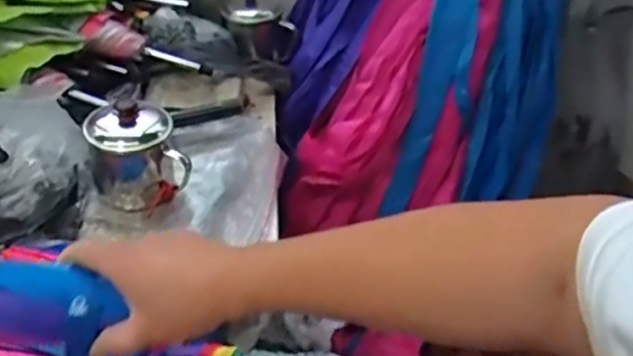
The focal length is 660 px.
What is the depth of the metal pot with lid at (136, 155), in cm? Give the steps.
Endpoints: (111, 102), (157, 207)
Real size ≈ 11.3 cm
Size in pixels = √((157 - 111)² + (207 - 102)²) = 115 px
Depth = focal length · real size / size in pixels = 660 · 11.3 / 115 = 64.9 cm
